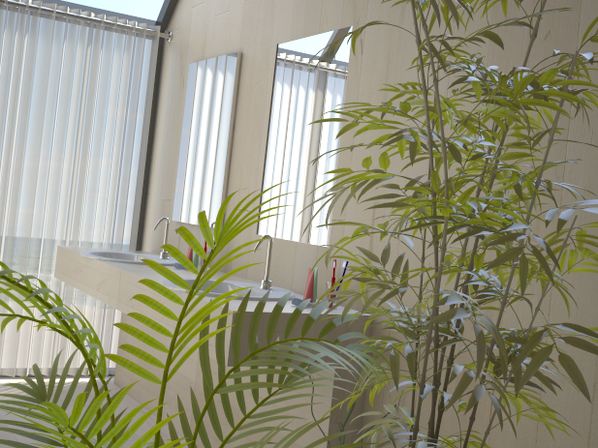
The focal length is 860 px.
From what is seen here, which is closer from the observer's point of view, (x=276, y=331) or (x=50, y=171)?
(x=276, y=331)

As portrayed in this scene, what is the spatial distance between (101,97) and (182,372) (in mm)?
1775

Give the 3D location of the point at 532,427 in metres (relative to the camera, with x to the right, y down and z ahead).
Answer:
(0.62, 0.54, 2.27)

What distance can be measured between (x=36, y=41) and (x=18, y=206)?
91cm

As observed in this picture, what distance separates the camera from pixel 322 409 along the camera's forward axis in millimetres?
2978

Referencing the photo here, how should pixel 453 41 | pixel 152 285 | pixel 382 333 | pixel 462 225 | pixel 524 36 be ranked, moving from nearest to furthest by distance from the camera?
pixel 152 285, pixel 462 225, pixel 524 36, pixel 453 41, pixel 382 333

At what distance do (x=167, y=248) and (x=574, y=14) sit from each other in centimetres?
150

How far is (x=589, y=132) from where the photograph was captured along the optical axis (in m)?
2.17

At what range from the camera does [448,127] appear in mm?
2701

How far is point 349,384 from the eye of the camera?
116 inches

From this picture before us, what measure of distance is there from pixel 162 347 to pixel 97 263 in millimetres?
2864

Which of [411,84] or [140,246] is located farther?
[140,246]

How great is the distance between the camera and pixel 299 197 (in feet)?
11.7

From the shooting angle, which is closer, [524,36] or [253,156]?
[524,36]

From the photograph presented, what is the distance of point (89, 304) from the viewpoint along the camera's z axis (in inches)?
199

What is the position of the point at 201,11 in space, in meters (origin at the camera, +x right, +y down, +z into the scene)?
(-0.54, -1.17, 4.75)

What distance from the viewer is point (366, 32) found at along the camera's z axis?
319 cm

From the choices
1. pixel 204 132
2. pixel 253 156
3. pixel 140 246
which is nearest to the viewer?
pixel 253 156

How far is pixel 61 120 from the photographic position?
493 centimetres

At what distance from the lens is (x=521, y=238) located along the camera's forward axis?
58.9 inches

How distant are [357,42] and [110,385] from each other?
2717mm

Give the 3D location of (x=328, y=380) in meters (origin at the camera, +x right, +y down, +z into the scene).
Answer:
(0.10, 0.54, 2.96)

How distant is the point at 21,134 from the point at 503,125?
3694mm
